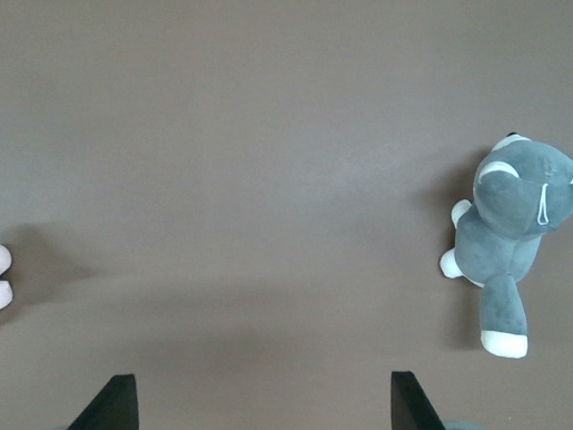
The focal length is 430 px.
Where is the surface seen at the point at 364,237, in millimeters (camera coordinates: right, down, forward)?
(113, 33, 626)

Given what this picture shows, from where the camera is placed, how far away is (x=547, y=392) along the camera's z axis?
0.615 m

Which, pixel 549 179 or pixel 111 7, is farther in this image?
pixel 111 7

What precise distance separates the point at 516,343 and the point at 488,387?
0.154 metres

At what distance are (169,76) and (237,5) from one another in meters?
0.144

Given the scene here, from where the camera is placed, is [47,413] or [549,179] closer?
[549,179]

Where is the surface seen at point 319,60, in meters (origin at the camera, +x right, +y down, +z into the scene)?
(0.049, -0.224, 0.630)

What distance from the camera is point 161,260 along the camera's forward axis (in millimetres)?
635

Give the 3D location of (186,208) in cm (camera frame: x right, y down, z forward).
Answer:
(-14.6, -0.9, 63.4)

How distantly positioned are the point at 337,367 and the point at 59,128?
1.773 ft

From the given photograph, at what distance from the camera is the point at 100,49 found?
64.0cm

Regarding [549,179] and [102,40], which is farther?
[102,40]

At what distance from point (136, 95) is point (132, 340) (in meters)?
0.361

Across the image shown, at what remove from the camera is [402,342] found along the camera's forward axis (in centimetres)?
62.3

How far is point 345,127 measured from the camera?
0.628 metres

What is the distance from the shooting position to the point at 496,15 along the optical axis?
622 millimetres

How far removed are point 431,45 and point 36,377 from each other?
0.763 m

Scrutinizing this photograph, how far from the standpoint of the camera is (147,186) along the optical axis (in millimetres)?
636

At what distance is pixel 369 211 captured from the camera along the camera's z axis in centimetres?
62.6

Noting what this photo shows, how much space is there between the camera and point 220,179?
63.3 cm

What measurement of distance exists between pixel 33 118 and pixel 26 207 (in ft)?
0.435
